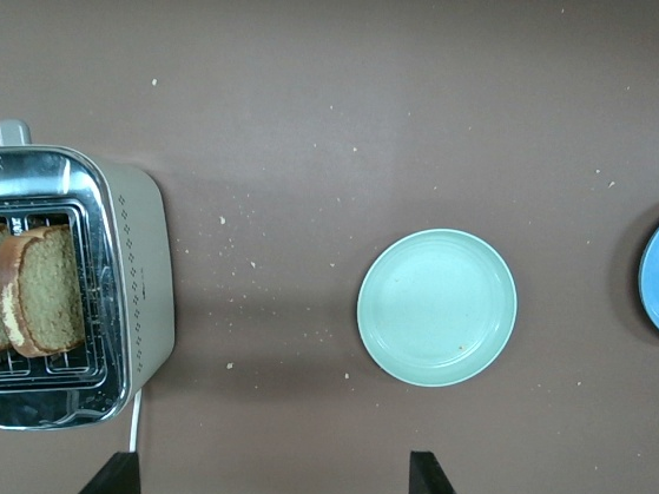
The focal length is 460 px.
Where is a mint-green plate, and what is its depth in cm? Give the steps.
Position in the image: (436, 307)
Endpoints: (379, 365), (494, 250)
Size in pixels = √((494 − 379)² + (365 − 250)²) = 163 px
Real size ≈ 19.9 cm
Distance from the camera = focal length × real size / size in pixels = 460 × 19.9 / 163 = 56.2 cm
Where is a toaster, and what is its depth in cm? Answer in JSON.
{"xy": [22, 185], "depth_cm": 36.9}
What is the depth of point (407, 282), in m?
0.571
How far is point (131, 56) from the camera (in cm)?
52.5
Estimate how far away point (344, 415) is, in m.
0.604
